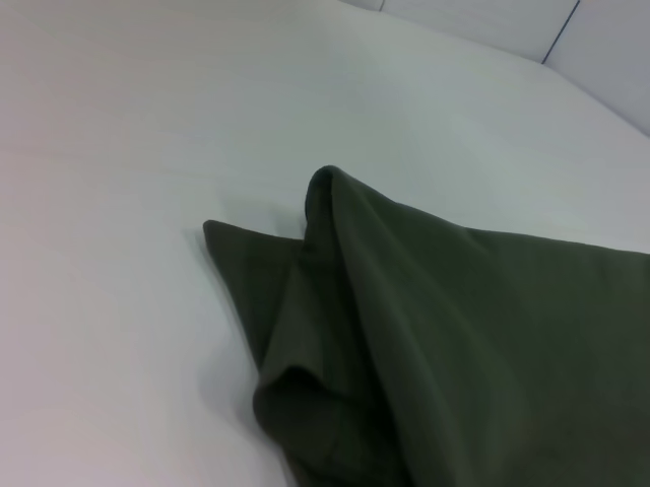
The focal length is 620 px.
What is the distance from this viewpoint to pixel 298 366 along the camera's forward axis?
0.25 m

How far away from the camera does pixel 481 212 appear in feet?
1.62

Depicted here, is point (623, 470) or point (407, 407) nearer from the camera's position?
point (407, 407)

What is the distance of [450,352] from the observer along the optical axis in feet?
0.99

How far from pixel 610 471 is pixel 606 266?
0.22m

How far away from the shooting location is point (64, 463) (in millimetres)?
202

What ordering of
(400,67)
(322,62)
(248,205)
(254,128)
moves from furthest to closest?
(400,67) > (322,62) > (254,128) > (248,205)

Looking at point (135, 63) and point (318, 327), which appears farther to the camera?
point (135, 63)

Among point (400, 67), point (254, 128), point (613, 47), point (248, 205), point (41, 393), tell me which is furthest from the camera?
point (613, 47)

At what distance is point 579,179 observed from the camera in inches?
26.36

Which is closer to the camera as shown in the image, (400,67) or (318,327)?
(318,327)

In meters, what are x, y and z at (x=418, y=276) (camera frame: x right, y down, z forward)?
(0.054, 0.015, 0.332)

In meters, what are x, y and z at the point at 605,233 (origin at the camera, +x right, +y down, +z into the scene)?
(0.258, -0.012, 0.562)

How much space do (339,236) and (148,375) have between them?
0.418 ft

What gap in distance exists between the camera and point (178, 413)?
0.23 meters

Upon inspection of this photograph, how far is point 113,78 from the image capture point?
43.9 cm

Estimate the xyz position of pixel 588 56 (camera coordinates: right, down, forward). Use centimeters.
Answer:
(48.1, -34.2, 111.3)

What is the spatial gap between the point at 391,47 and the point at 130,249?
628 millimetres

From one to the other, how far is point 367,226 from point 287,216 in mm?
61

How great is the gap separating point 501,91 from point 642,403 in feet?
1.98

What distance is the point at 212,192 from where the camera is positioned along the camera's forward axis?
0.37 meters

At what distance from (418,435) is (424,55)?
0.72 meters

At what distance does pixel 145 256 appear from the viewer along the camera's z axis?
298 millimetres
